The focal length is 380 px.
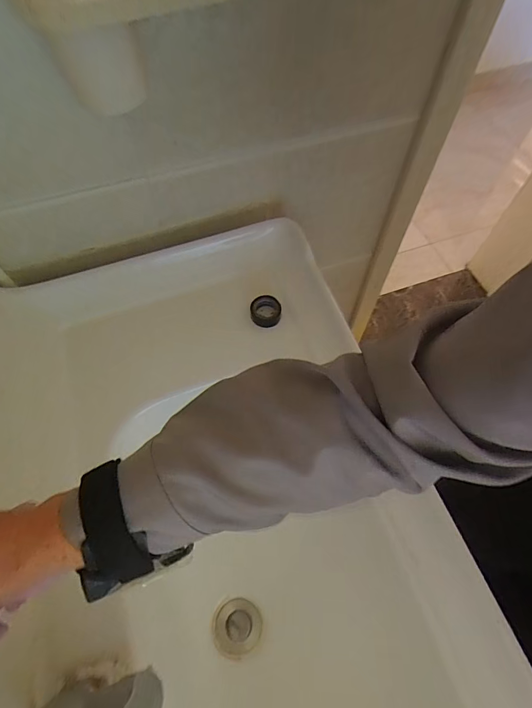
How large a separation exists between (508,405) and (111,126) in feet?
1.462

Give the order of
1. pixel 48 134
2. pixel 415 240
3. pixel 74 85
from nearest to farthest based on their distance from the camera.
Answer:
pixel 74 85 < pixel 48 134 < pixel 415 240

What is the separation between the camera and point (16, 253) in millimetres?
506

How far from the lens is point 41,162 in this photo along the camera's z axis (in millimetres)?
428

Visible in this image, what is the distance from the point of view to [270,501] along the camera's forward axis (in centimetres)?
23.4

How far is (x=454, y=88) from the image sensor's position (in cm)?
54.4

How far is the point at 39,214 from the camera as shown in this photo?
482mm

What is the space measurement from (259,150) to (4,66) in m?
0.287

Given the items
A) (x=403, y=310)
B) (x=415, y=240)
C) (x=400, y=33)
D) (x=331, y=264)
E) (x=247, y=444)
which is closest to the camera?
(x=247, y=444)

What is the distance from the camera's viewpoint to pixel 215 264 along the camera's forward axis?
563mm

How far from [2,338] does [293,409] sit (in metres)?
0.433

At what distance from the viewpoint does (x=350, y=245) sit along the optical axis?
77.3cm

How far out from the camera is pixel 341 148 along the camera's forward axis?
568mm

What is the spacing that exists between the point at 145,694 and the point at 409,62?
0.768 metres

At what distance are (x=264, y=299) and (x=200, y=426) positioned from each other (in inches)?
12.95

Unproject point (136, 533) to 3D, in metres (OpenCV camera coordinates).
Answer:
(-0.077, 0.106, 0.223)

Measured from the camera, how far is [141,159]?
460mm

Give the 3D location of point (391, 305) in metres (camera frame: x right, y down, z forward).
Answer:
(0.482, -0.184, 1.441)

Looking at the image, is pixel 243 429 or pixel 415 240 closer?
pixel 243 429

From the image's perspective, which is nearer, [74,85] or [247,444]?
[247,444]

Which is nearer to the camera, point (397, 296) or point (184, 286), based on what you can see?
point (184, 286)

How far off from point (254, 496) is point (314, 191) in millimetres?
553

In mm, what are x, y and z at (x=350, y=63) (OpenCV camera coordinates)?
(101, -350, 453)
